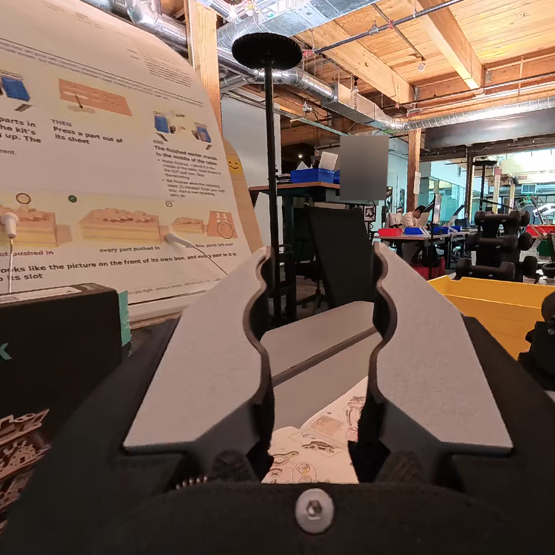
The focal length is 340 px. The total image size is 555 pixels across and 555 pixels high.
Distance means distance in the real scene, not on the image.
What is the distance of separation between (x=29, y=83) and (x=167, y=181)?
0.422 feet

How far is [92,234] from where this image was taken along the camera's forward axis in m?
0.322

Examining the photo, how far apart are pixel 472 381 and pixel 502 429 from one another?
0.011 m

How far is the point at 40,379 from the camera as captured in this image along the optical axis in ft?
0.704

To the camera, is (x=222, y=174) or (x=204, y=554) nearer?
(x=204, y=554)

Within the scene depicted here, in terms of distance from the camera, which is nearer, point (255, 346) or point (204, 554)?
point (204, 554)

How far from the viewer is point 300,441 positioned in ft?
1.002

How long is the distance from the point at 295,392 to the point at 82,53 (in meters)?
0.436

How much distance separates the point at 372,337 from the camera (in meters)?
0.621

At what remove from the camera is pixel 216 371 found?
80 mm

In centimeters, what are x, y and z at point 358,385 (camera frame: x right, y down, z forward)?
(11.1, 14.6, 43.9)

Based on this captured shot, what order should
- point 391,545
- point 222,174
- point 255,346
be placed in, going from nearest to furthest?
point 391,545 < point 255,346 < point 222,174

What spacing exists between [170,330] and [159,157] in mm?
340

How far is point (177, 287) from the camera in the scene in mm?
356

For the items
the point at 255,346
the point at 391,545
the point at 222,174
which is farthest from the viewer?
the point at 222,174

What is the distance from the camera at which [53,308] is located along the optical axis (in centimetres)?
21.5

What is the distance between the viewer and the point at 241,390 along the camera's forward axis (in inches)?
2.94

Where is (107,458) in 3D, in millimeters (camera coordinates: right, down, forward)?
(-30, 33, 66)

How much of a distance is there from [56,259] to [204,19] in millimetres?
3372

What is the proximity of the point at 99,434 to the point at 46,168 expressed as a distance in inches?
12.33

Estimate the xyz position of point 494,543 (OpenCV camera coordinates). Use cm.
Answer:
(3.0, 3.7, 4.3)

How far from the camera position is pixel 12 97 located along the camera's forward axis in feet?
1.021
